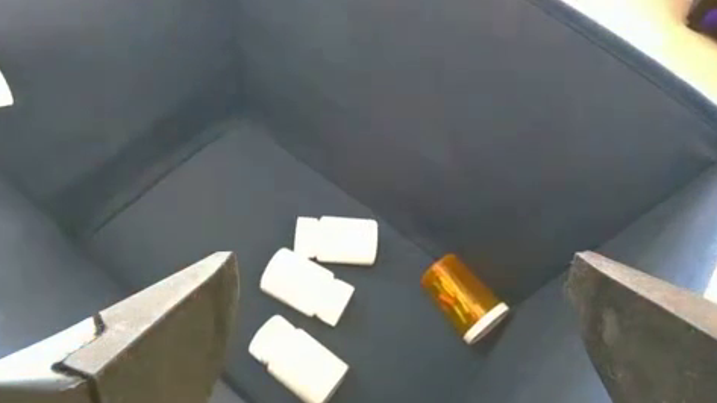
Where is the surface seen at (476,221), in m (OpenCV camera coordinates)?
(0.098, 0.017, 0.407)

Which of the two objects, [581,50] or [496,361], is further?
[496,361]

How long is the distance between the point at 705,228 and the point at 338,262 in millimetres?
284

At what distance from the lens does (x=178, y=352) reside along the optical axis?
8.0cm

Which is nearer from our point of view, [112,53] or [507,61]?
[507,61]

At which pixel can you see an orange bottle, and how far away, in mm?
(463, 296), 414 mm

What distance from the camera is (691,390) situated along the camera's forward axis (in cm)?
7.3

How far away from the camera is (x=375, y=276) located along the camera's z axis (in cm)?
44.3

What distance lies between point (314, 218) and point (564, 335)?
0.253 meters

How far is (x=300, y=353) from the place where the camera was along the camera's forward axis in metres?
0.371

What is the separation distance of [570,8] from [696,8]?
228.2cm

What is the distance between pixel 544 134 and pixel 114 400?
306mm

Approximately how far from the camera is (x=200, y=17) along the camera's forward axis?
0.406 metres

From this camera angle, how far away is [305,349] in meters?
0.374

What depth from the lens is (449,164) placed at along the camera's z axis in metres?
0.391

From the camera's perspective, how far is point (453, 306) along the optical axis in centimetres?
41.7

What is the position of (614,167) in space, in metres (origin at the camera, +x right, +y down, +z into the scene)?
(0.156, -0.021, 0.295)

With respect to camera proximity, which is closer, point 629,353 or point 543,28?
point 629,353
